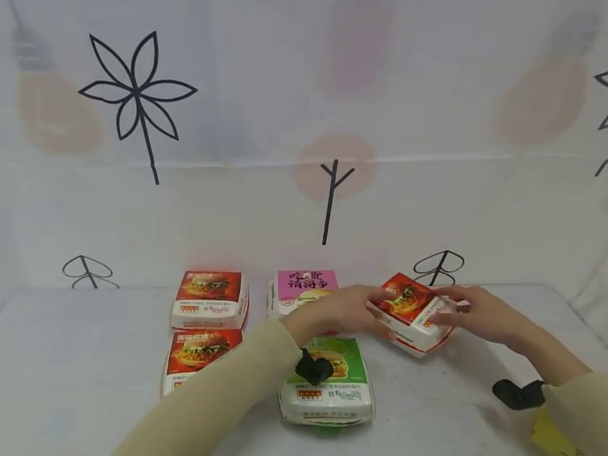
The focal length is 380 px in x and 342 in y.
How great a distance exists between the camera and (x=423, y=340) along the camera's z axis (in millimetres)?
567

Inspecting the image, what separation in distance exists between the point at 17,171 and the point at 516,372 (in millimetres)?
772

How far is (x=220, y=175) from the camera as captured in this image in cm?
53.8

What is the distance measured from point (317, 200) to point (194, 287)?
0.254 metres

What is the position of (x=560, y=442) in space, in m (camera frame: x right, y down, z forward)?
(0.284, 0.266, 0.460)

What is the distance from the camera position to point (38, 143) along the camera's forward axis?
46.7cm

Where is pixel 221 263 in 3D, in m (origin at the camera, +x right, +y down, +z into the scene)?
(-0.144, 0.069, 0.643)

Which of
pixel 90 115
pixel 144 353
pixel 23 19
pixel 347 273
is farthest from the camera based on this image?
pixel 347 273

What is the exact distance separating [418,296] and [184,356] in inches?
14.44

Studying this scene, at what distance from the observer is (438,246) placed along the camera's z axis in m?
0.673

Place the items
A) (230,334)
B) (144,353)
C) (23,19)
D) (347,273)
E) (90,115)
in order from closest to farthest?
(23,19)
(90,115)
(230,334)
(144,353)
(347,273)

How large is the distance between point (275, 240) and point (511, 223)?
37.1cm

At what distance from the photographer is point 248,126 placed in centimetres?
49.6

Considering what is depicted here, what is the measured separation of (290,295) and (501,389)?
298 millimetres

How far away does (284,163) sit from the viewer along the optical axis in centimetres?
53.6

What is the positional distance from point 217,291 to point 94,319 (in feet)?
0.773

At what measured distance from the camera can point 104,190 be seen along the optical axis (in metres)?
0.535

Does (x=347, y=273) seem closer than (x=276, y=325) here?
No

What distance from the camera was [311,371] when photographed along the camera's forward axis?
1.433 feet

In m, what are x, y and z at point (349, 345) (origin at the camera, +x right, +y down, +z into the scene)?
(0.062, 0.180, 0.532)

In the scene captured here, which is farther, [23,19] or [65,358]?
[65,358]

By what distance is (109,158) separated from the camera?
50.1cm
